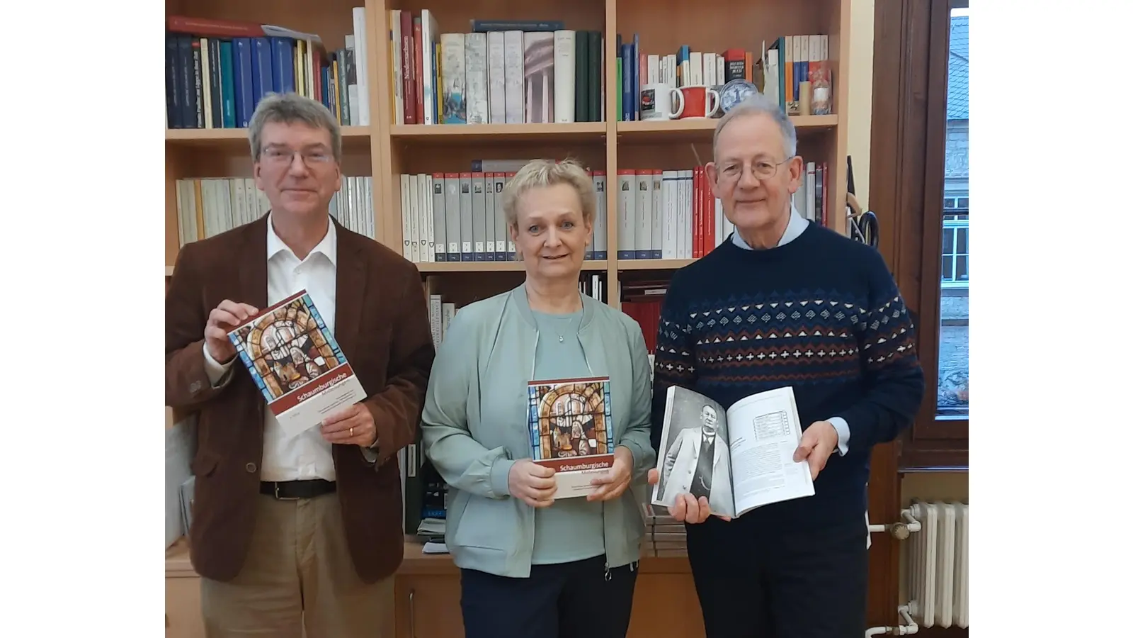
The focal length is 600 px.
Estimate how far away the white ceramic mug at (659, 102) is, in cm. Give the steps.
Endpoints: (639, 102), (684, 102)
Actual span: about 14.6 cm
Span in the image = 684 - 639 = 45 px
Depth = focal length * actual span / span in the image = 600 * 14.6 / 45 = 194.7 cm
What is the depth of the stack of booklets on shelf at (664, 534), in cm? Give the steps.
Endpoints: (661, 507), (661, 557)
Actual span: about 16.3 cm
Span in the image = 557 - 507 = 50 px
Depth = focal length * actual span / span in the image = 600 * 16.3 / 50 = 195.6 cm
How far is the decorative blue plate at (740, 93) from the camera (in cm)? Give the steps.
Endpoints: (719, 108), (755, 85)
Actual span: about 13.7 cm
Span in the image = sqrt((755 - 719)^2 + (108 - 85)^2) = 43 px
Depth = focal length * actual span / span in the image = 600 * 13.7 / 43 = 191.2 cm
